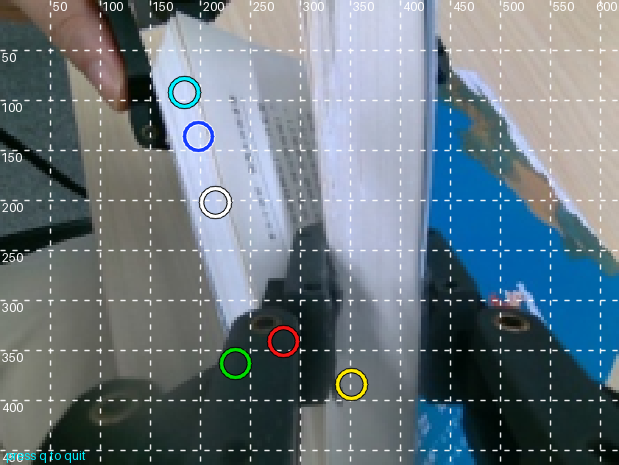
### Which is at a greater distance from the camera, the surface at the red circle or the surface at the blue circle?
the surface at the blue circle

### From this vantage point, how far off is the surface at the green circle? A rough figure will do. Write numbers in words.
six centimetres

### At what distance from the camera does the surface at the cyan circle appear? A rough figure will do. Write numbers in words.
fourteen centimetres

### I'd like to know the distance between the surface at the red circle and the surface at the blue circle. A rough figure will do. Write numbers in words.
seven centimetres

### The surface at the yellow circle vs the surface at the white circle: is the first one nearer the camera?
yes

